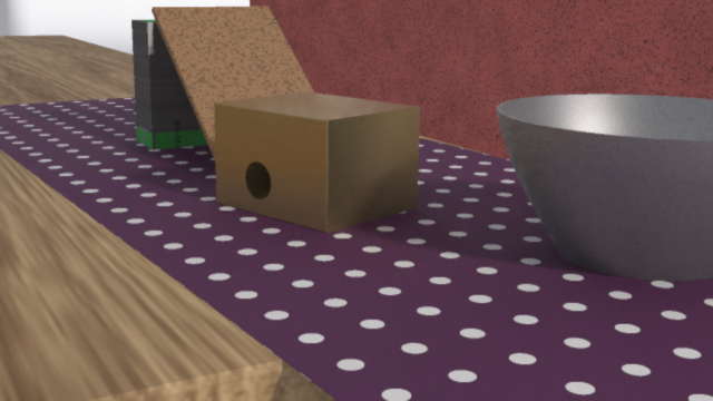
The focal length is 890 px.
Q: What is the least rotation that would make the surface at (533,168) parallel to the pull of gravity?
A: about 24 deg
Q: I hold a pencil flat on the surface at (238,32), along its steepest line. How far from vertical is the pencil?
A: about 53 deg
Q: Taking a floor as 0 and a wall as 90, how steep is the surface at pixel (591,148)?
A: about 77 deg
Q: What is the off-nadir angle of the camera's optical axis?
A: about 76 deg
